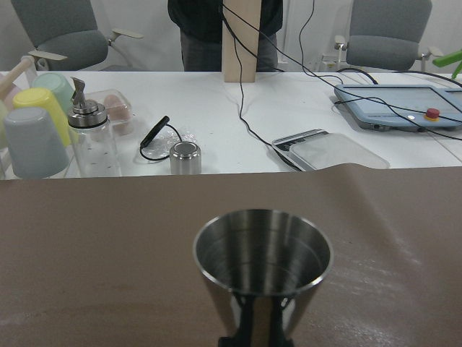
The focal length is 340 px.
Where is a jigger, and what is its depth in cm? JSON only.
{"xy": [263, 260], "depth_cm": 16.9}
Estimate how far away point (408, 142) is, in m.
0.768
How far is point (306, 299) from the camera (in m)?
0.134
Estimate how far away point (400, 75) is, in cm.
111.3
